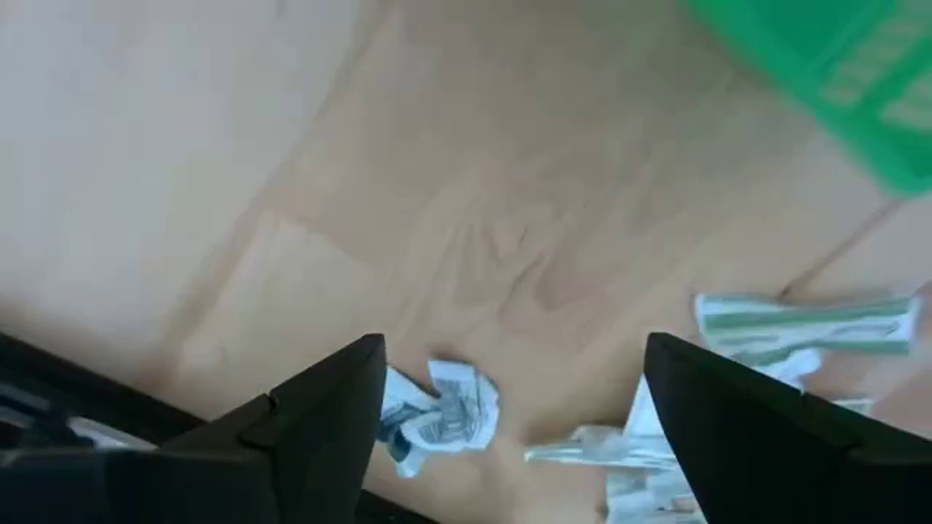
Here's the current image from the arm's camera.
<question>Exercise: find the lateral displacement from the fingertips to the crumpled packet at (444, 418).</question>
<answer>For the crumpled packet at (444, 418): 0.021 metres left.</answer>
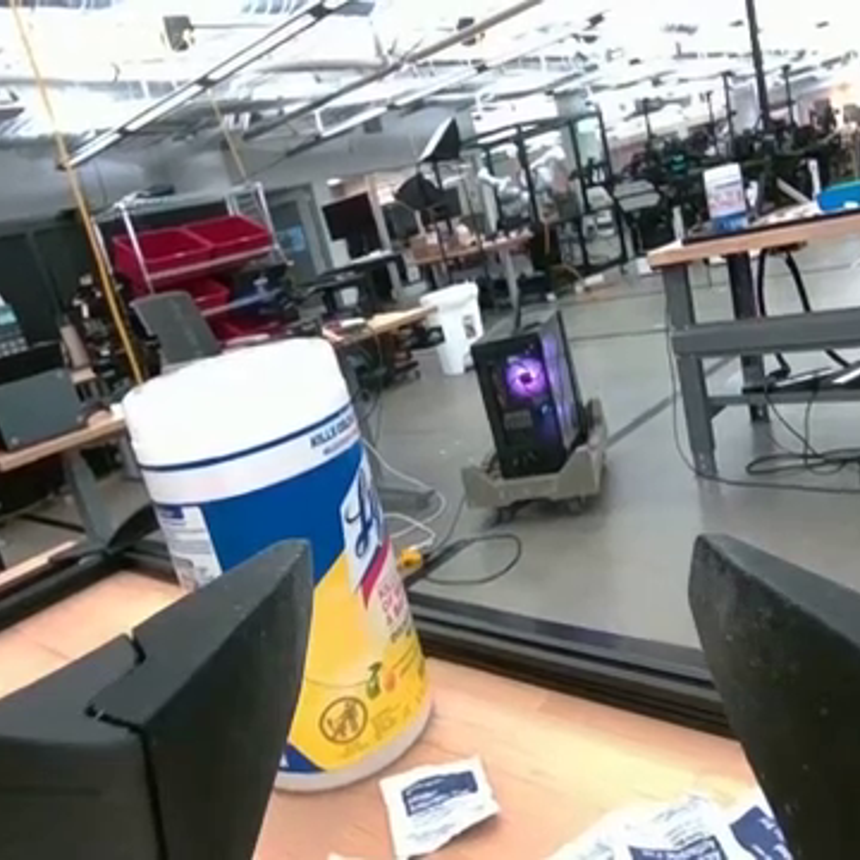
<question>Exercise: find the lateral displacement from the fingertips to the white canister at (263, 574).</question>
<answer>For the white canister at (263, 574): 0.029 metres left.</answer>
